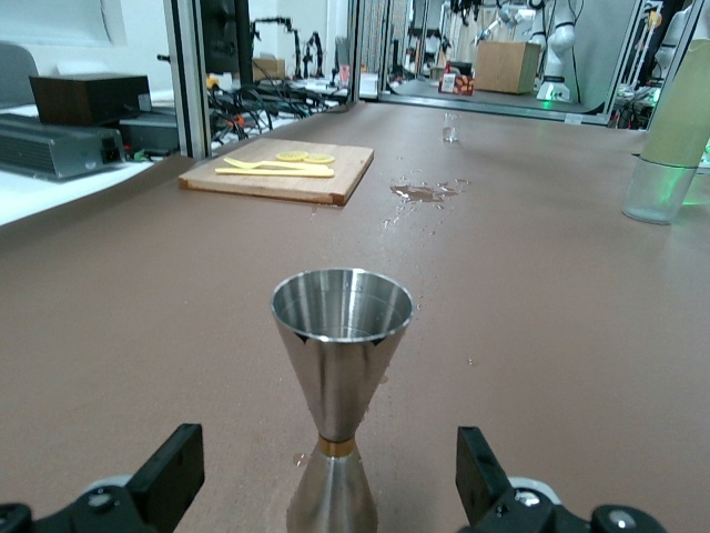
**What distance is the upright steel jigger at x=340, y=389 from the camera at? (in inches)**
5.3 in

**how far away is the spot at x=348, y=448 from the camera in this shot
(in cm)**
16.4 cm

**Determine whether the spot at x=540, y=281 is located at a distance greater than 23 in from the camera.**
nope

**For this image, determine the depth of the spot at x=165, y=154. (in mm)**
764 mm

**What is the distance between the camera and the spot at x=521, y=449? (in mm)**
239 mm

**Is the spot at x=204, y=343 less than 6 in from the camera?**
nope

